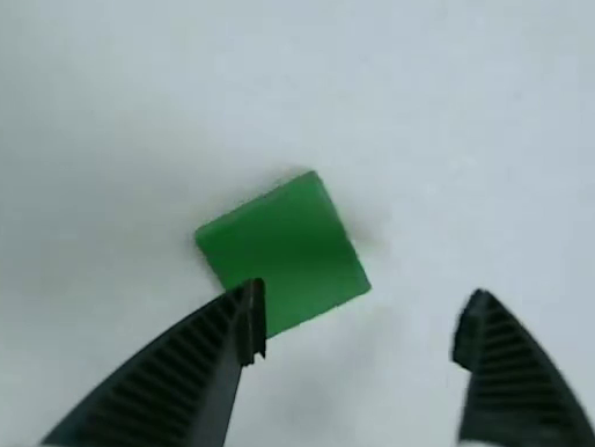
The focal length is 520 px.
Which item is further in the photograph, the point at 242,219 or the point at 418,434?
the point at 418,434

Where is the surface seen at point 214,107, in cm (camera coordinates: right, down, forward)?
(-2.2, -3.0, 13.7)

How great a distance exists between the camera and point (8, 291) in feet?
0.47

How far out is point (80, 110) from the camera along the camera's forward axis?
133 mm

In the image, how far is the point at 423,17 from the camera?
0.14m

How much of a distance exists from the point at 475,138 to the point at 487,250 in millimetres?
35

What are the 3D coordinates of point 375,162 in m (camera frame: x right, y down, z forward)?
(0.023, -0.018, 0.152)

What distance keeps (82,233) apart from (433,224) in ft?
0.33

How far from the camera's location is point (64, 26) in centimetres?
12.6

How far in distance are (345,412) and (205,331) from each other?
8.2 cm

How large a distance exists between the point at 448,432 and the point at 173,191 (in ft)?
0.41

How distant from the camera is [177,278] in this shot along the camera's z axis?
0.15 m

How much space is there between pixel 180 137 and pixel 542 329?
0.13 metres

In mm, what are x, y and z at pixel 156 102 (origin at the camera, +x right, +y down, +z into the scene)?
(-36, -31, 135)

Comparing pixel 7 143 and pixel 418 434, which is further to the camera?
pixel 418 434

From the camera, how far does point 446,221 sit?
6.18 inches

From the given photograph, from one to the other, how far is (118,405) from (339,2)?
0.350ft

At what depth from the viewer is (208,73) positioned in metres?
0.14

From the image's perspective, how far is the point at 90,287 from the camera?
0.15 metres

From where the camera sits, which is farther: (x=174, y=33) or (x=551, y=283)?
(x=551, y=283)

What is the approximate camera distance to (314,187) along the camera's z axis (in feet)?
0.47
